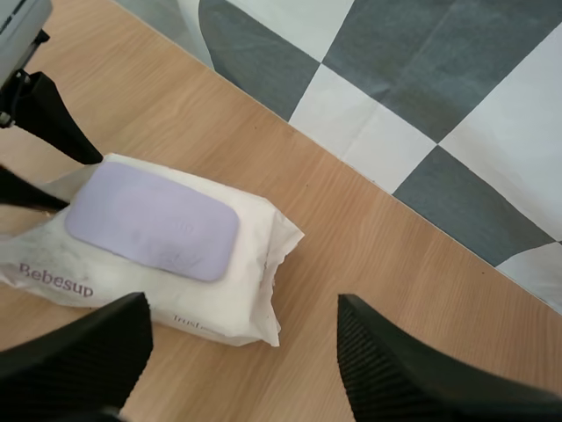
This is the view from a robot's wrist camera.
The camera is 0.313 metres above the table.
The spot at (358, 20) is 0.128 metres above the table.
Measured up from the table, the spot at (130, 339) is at 0.196 metres.
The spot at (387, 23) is 0.141 metres above the table.
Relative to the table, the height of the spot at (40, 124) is 0.086 metres.
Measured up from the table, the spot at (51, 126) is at 0.085 metres.
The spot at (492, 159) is 0.103 metres above the table.
